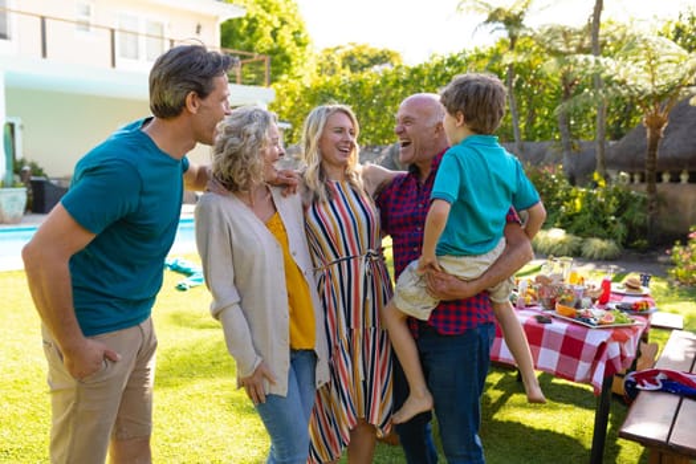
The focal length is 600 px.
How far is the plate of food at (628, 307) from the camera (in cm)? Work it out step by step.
Opposite edges: (607, 307), (655, 307)
Real size ≈ 33.5 cm
Apparent size = 655 - 607 = 48 px
Distance from the camera = focal length × real size / apparent size = 600 × 33.5 / 48 = 418.8 cm
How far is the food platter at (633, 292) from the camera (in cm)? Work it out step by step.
Opposite edges: (611, 288), (651, 293)
Real size ≈ 30.9 cm
Apparent size = √((651 - 611)² + (293 - 288)²) = 40 px
Distance from the camera = focal length × real size / apparent size = 600 × 30.9 / 40 = 463.5 cm
